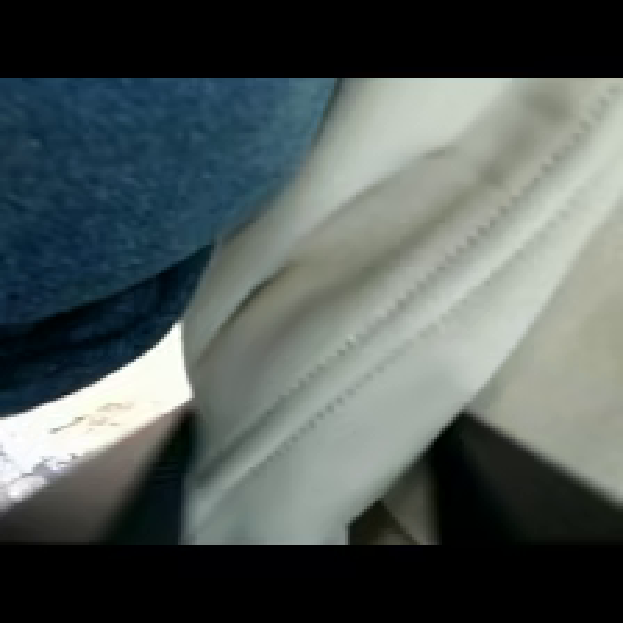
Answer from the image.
The range from the camera to the point at <173, 390> is 24.4 centimeters.
From where the picture was taken, the point at <154, 385> is about 24.2 centimeters away.
From the viewpoint of this photo, the point at <157, 385> is 24.2 centimeters away.
From the point at <154, 385> to the point at <29, 449> it is 5.2 centimeters.
The scene depth at the point at <29, 449> is 24.4 centimeters.
Relative to the camera, the point at <159, 360> sits at a depth of 23.8 centimeters.
The 3D distance between the point at <173, 390> and the point at <20, 476> comes to 6.6 centimeters.
The distance between the lens and the point at <20, 476> is 24.7 centimeters.
